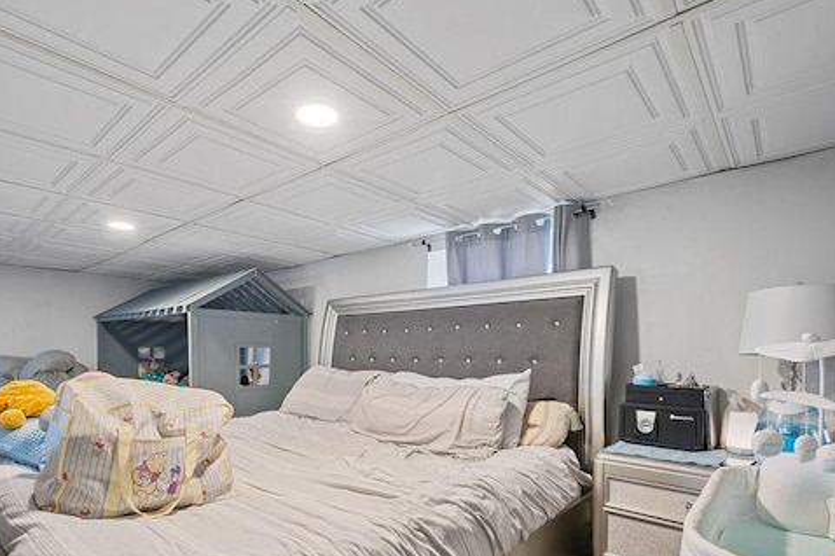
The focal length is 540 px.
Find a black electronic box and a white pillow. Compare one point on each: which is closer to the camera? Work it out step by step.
Black electronic box: pixel (668, 417), depth: about 181.8 cm
White pillow: pixel (434, 417), depth: about 202.1 cm
Comparison: 181.8 < 202.1
Closer to the camera: black electronic box
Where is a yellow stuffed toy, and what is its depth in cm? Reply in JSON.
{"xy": [7, 408], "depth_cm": 165.3}
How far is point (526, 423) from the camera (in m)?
2.055
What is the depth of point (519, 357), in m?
2.250
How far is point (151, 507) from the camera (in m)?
1.304
